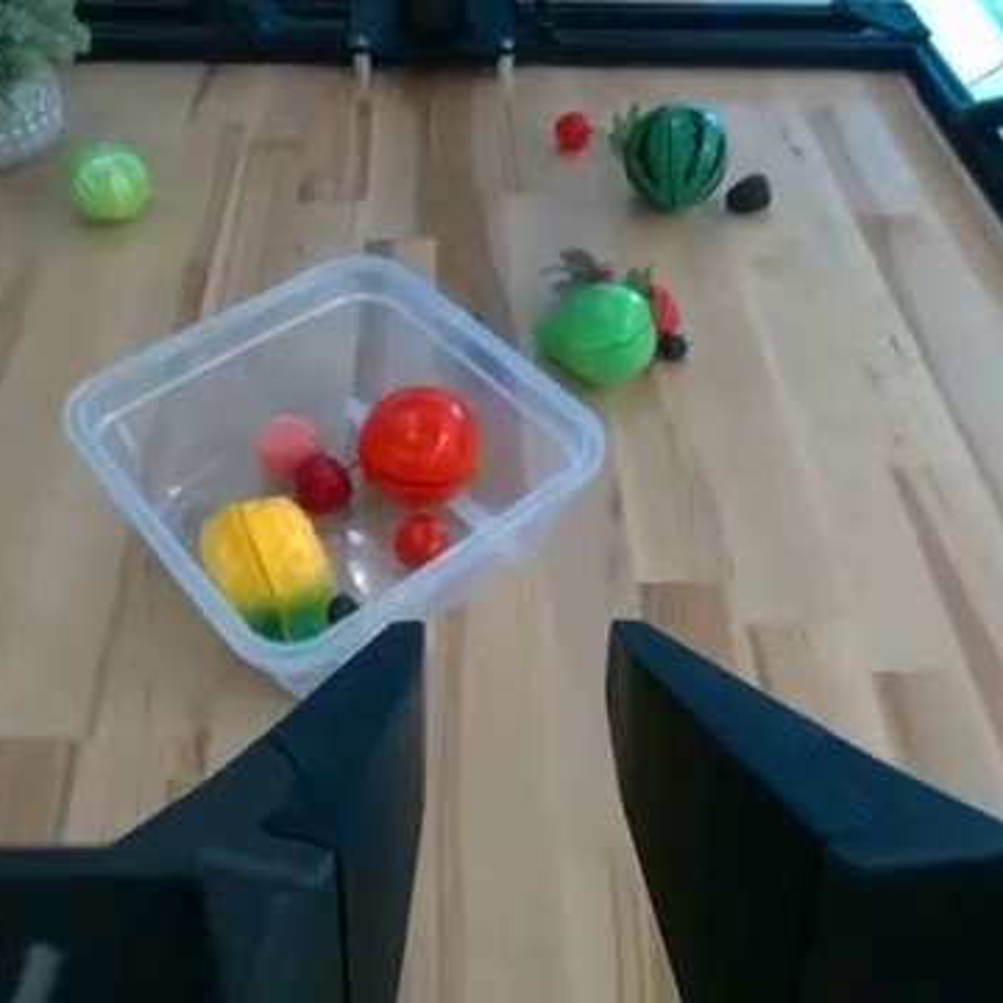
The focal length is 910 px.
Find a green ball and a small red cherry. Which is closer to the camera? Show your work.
Green ball: pixel (107, 176), depth ≈ 53.5 cm
Small red cherry: pixel (324, 483), depth ≈ 40.2 cm
Compare the depths: 40.2 < 53.5
Answer: small red cherry
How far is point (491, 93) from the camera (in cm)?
65.2
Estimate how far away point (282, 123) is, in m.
0.63
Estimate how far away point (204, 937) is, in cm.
3.7
